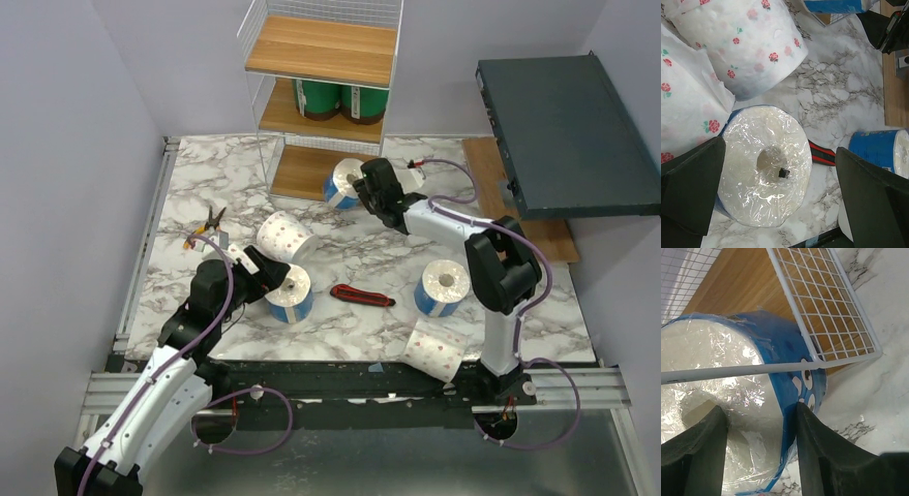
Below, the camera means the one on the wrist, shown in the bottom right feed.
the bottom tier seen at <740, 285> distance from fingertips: 18.4 centimeters
